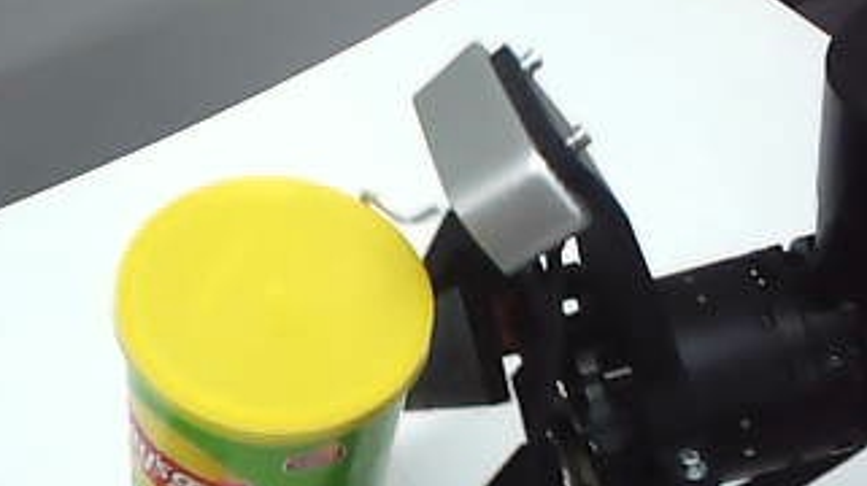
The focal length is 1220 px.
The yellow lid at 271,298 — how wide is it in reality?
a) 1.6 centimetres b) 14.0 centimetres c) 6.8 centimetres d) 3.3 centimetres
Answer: c)
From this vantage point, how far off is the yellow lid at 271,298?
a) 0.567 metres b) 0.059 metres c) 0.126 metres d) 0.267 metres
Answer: d)
